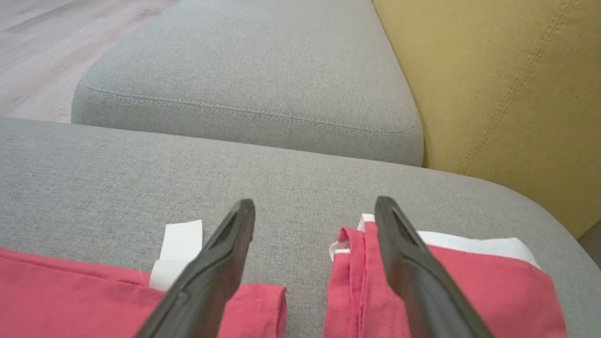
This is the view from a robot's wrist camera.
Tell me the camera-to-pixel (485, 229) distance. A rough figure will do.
271 millimeters

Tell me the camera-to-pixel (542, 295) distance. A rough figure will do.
177 millimeters

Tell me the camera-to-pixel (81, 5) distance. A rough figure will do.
1688 millimeters

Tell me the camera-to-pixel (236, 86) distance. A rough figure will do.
453 millimeters

